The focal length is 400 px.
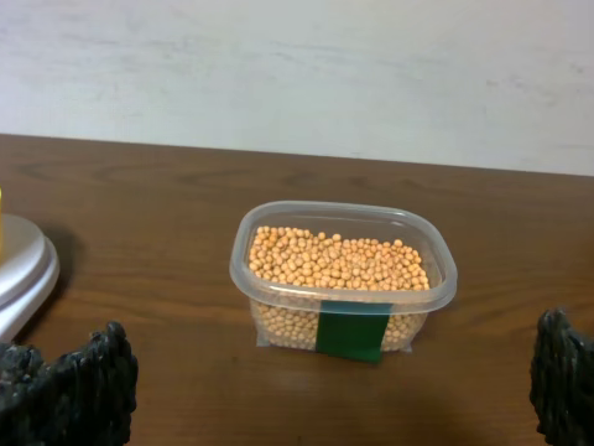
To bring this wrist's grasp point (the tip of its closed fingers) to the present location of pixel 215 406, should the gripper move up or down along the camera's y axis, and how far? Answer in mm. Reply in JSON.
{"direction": "down", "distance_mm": 84}

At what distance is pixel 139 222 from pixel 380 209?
258 mm

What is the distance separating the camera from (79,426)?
0.083 meters

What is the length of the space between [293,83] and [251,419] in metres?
0.445

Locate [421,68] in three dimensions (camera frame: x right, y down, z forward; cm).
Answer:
(17.6, -21.7, 55.3)

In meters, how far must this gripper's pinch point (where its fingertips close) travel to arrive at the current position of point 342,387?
0.201

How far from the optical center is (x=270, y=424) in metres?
0.254

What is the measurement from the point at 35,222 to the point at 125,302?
0.568 feet

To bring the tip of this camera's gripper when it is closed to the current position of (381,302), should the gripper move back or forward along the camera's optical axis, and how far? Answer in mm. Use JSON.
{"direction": "forward", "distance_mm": 157}

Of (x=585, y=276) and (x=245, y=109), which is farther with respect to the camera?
(x=245, y=109)

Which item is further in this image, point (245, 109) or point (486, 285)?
point (245, 109)

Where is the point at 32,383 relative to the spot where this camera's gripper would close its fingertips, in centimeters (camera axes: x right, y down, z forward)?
(-5.2, -0.6, -2.2)

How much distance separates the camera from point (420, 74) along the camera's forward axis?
1.826 feet

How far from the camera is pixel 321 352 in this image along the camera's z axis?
29.9 cm

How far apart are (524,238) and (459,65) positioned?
0.261m

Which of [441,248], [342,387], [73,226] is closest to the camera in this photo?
[342,387]

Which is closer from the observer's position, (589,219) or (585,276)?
(585,276)

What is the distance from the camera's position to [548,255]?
1.417 ft

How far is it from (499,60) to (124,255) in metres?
0.542

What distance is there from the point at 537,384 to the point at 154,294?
12.43 inches

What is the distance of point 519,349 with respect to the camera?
31.4 cm

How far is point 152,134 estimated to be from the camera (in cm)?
60.2

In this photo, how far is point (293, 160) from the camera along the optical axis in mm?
598

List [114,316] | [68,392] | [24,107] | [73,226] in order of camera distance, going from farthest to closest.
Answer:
[24,107] > [73,226] > [114,316] > [68,392]

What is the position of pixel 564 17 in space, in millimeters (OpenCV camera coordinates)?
(365, -279, 517)

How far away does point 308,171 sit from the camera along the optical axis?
57.2 cm

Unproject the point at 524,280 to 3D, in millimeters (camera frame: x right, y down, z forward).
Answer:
(232, 59, 393)
